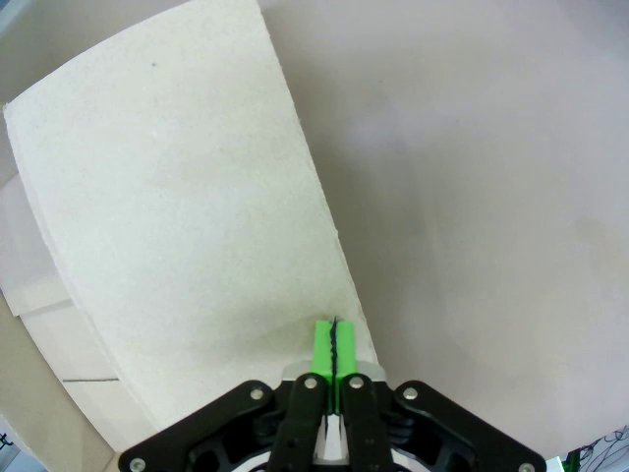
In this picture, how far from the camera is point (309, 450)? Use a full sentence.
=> Seen from the camera, point (309, 450) lies at a depth of 3.0in.
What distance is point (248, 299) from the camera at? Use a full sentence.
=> From where the picture was taken, point (248, 299) is about 5.7in away.
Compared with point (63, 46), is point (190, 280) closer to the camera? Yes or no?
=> yes
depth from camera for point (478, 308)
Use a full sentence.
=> Point (478, 308) has a depth from the camera of 8.8in.
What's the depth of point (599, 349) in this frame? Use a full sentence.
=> The distance between the lens and point (599, 349) is 8.8in.
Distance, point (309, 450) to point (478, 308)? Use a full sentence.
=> The real-world distance between point (309, 450) and point (478, 308) is approximately 7.3in.
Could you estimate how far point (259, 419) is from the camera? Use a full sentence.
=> The estimated depth of point (259, 419) from the camera is 3.8in.
